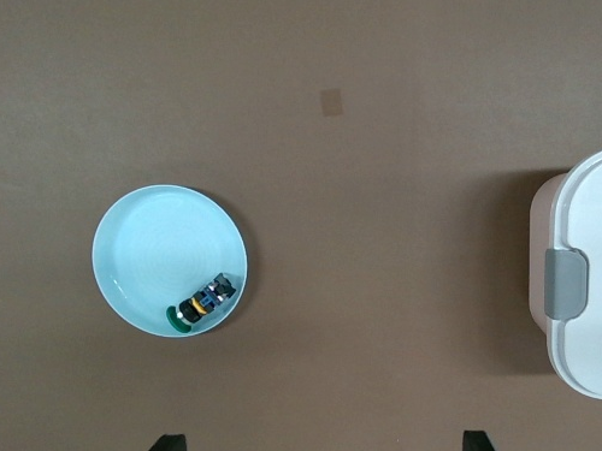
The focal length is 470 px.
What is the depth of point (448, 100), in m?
0.536
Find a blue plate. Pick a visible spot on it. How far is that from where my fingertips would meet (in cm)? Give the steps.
Where the fingertips would meet: at (328, 441), depth: about 16.4 cm
Blue plate: at (165, 238), depth: about 56.8 cm
Forward = object depth - fingertip depth = 56.8 - 16.4 = 40.4 cm
Right of the fingertips: about -22.4 cm
Down from the fingertips: about -9.4 cm
Total distance = sqrt(forward^2 + right^2 + down^2) = sqrt(40.4^2 + (-22.4)^2 + (-9.4)^2) = 47.1 cm
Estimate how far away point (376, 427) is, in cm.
60.9
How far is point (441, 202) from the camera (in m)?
0.557
